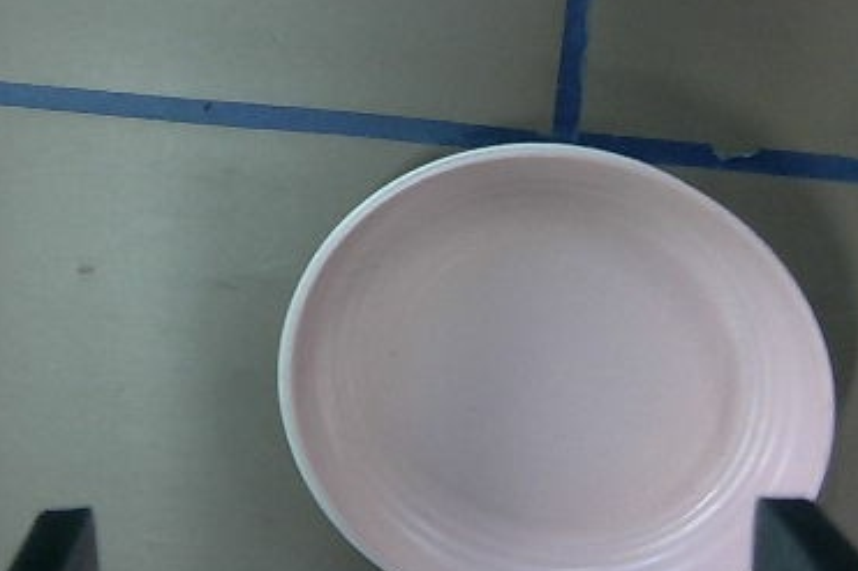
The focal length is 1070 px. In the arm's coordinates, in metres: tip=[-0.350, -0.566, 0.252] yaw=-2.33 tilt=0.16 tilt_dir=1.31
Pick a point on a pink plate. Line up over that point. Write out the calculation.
Pink plate: at (551, 368)
Where the gripper would land: (464, 174)
Offset right in the image ≈ 0.034 m
Offset up in the image ≈ -0.086 m
Image right, in the arm's axes = (cos(yaw), sin(yaw)) = (cos(-2.33), sin(-2.33)) = (-0.688, -0.725)
Image up, in the arm's axes = (-sin(yaw), cos(yaw)) = (0.725, -0.688)
Move = offset right · image right + offset up · image up = 0.034 · (-0.688, -0.725) + (-0.086) · (0.725, -0.688) = (-0.086, 0.035) m
New position = tip + move = (-0.350, -0.566) + (-0.086, 0.035) = (-0.436, -0.531) m
Distance to move = √((-0.086)² + 0.035²) = 0.093 m
Lined up already (within 0.02 m)? 0.093 ≥ 0.02, so no
